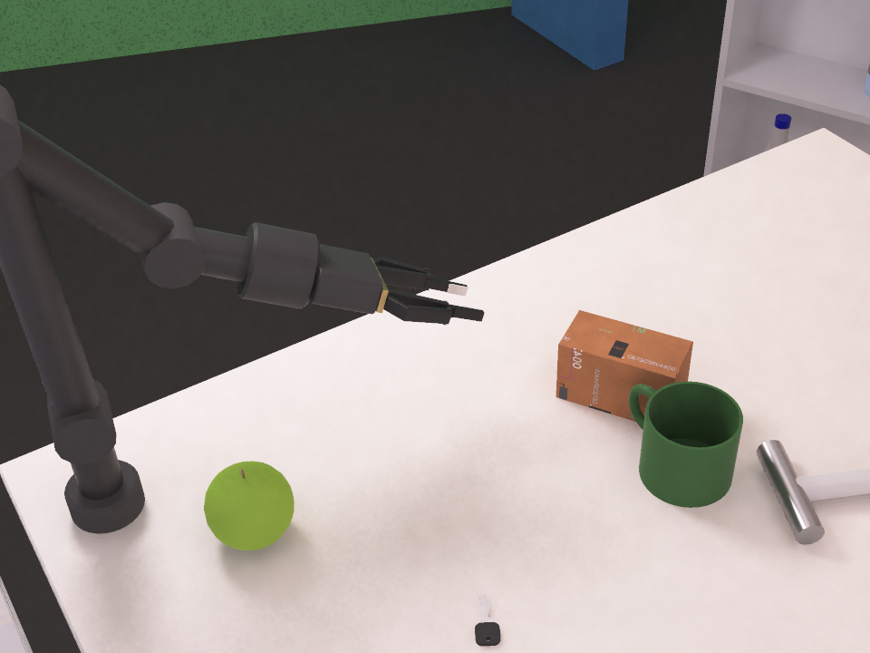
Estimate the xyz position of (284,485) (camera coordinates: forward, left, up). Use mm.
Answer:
(1129, 140, -147)

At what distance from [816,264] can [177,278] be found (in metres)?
0.770

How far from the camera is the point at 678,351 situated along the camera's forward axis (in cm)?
122.7

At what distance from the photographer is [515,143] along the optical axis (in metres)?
3.350

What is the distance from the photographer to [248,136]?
3.423m

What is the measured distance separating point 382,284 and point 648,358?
28.4 centimetres

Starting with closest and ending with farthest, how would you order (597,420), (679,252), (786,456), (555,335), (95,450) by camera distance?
1. (95,450)
2. (786,456)
3. (597,420)
4. (555,335)
5. (679,252)

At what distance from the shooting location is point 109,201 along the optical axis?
1006 mm

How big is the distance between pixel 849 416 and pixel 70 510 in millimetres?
784

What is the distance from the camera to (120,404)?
2622mm

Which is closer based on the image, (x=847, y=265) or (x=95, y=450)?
(x=95, y=450)

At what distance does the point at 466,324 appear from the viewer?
4.548 feet

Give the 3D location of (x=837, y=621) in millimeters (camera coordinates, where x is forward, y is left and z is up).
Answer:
(1069, -353, -258)

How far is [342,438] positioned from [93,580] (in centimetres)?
28.1

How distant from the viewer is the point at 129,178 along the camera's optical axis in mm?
3283

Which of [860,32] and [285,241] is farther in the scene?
[860,32]

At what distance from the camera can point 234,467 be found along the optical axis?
1.131 metres

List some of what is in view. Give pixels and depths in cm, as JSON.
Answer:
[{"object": "box", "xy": [616, 363], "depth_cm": 122.2}, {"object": "key", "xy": [487, 627], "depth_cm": 107.2}]
